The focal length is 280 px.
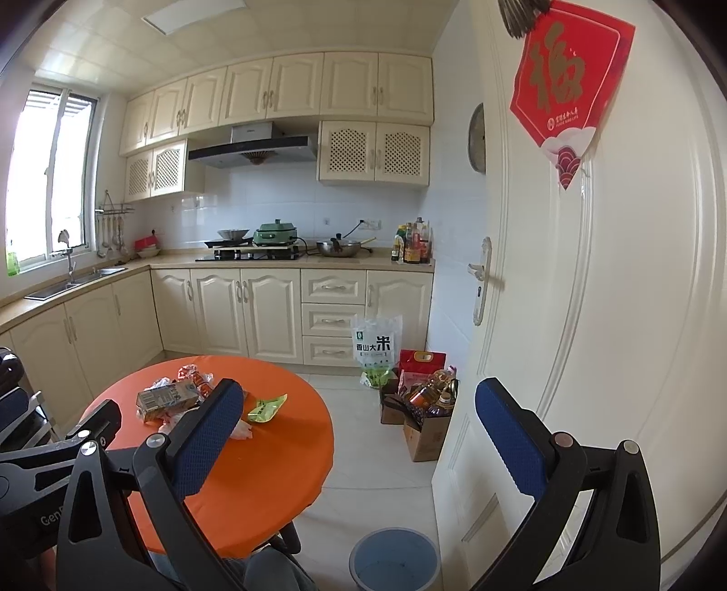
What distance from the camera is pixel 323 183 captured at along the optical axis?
216.1 cm

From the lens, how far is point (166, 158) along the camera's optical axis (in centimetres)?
178.7

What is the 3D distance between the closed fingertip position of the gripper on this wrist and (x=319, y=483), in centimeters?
33.8

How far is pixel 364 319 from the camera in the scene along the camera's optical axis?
1.819 meters

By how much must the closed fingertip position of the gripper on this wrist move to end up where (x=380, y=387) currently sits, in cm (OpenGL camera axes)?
(14.5, -48.0, -150.5)

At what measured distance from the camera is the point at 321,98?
158.6cm

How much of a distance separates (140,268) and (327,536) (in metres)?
2.159

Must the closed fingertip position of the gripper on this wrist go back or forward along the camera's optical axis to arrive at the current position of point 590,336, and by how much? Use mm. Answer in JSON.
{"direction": "forward", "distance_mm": 182}

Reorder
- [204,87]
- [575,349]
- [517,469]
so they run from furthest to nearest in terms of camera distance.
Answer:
[204,87] > [575,349] > [517,469]

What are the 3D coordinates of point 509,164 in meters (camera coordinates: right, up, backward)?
(0.367, 0.330, -0.543)

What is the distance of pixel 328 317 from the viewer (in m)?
1.864

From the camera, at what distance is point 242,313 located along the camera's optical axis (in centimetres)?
189.7

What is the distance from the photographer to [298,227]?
2.287 metres

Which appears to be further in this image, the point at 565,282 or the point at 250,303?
the point at 250,303

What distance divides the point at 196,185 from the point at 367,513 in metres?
2.690

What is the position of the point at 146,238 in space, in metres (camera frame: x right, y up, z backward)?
(-2.090, 0.627, -2.155)

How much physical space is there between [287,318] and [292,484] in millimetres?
1596

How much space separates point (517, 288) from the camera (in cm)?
55.2

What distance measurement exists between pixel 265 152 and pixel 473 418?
6.746 ft

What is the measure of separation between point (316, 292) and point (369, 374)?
2.105 feet

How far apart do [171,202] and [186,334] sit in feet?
4.453

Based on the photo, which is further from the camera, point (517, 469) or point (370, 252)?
point (370, 252)

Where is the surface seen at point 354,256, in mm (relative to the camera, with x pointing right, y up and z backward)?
(-16, 326, -2020)

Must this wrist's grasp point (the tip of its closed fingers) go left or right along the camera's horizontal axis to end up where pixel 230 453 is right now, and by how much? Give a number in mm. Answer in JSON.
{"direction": "left", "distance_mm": 213}

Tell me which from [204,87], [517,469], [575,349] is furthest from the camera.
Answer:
[204,87]

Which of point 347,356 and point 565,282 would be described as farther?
point 347,356

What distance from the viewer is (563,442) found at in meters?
0.063
